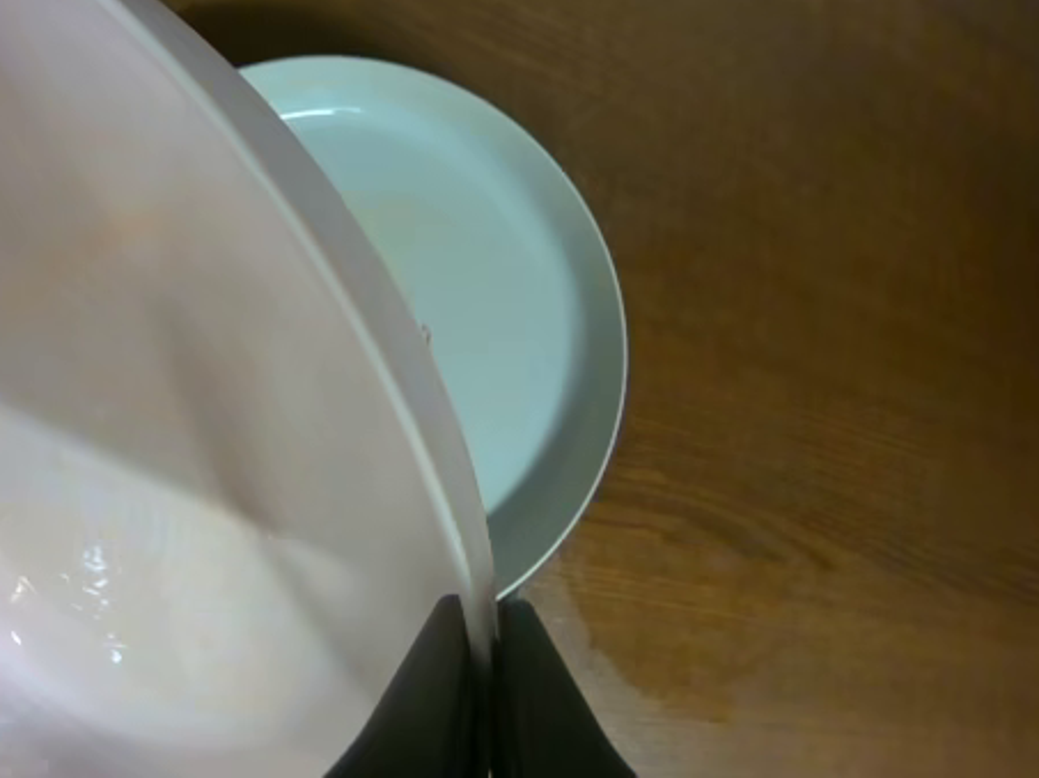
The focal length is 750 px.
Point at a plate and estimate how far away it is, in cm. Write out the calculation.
Pixel: (471, 212)
Opposite edges: (375, 62), (591, 495)
Size in pixels = √((591 − 375)² + (495 − 62)²) = 484 px
Real size ≈ 15.9 cm
Distance = focal length × real size / size in pixels = 750 × 15.9 / 484 = 24.6 cm
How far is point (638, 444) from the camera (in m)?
0.317
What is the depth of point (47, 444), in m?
0.137
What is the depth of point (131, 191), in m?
0.115
